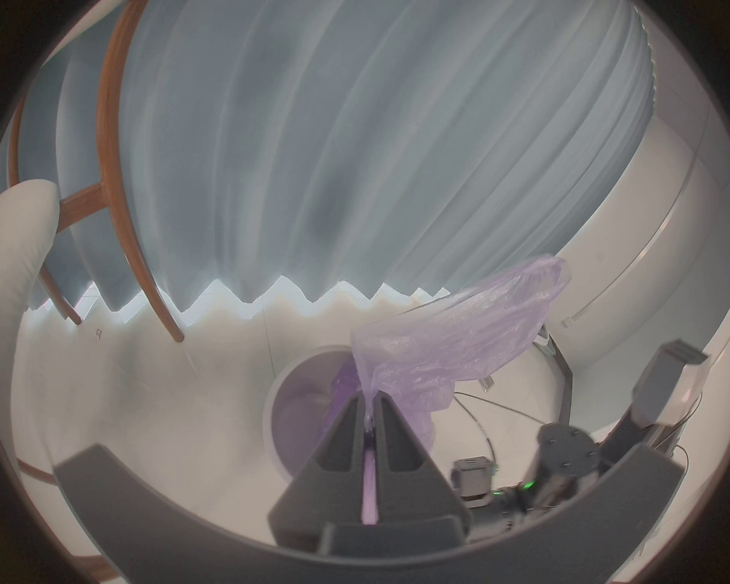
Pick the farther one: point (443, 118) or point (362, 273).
Point (362, 273).
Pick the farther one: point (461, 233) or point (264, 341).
Point (461, 233).
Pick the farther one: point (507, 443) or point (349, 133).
Point (507, 443).
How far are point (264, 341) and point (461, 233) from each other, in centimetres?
Approx. 69.3 centimetres.
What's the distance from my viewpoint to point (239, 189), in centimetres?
Approx. 29.2 centimetres.
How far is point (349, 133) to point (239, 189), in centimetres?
Approx. 23.5 centimetres.
